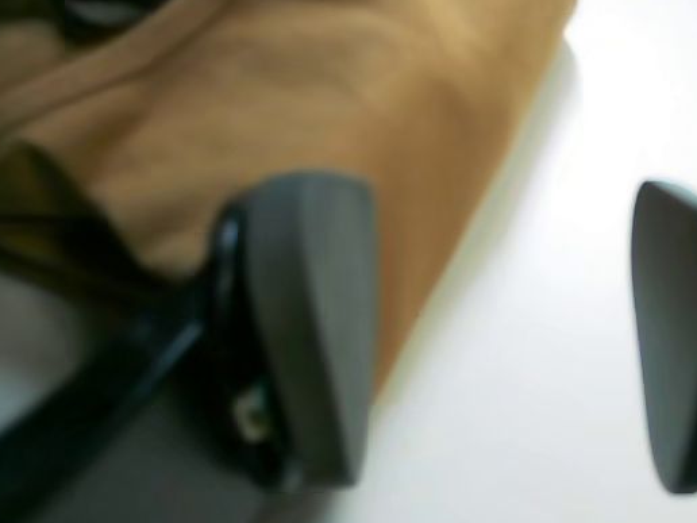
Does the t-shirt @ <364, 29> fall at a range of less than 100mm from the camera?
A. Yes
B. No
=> B
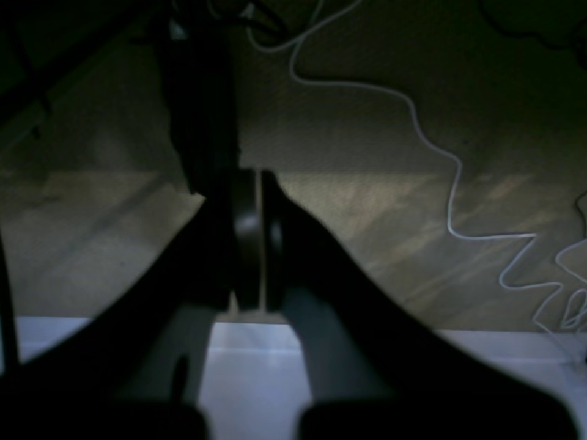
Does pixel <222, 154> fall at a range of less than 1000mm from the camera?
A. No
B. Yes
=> B
